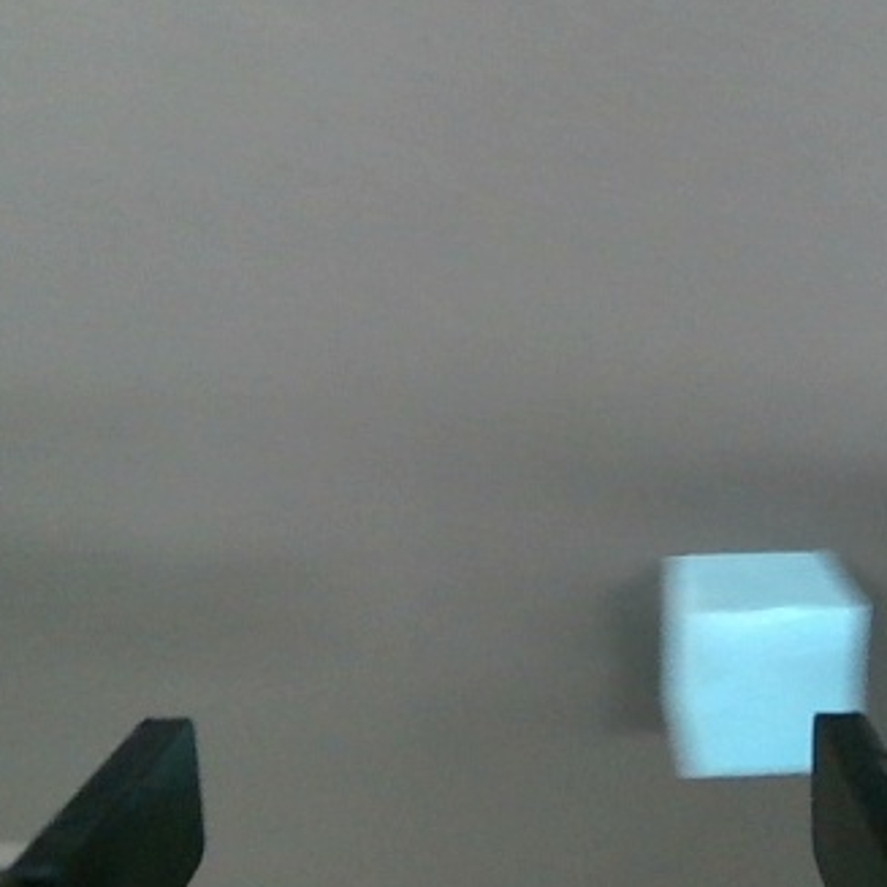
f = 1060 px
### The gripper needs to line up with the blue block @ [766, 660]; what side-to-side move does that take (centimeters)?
7.5 cm to the right

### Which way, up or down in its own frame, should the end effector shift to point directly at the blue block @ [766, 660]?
down

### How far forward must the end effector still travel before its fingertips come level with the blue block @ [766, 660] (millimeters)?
about 191 mm

